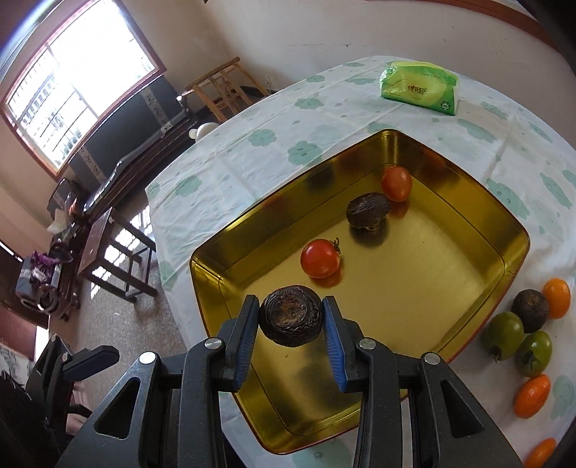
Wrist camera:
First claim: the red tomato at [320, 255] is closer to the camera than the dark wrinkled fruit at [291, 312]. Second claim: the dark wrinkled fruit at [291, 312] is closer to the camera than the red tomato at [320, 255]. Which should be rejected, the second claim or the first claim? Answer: the first claim
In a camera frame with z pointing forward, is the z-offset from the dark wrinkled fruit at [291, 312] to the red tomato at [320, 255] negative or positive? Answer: positive
